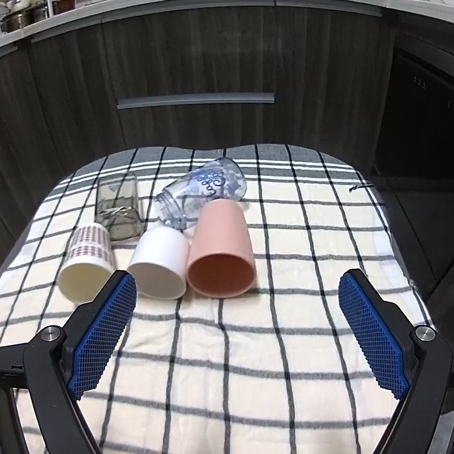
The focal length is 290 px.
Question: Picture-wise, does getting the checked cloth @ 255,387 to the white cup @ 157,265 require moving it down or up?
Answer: Up.

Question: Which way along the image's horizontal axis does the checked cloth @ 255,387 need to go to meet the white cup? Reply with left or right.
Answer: Left.

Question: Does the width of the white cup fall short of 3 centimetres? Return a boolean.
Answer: False

